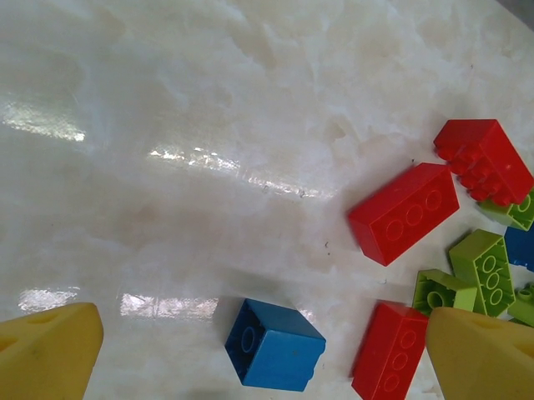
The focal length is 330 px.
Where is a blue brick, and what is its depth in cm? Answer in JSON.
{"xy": [274, 346], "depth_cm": 16.2}
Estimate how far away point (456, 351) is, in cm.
8.1
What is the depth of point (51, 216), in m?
0.141
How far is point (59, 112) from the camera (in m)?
0.134
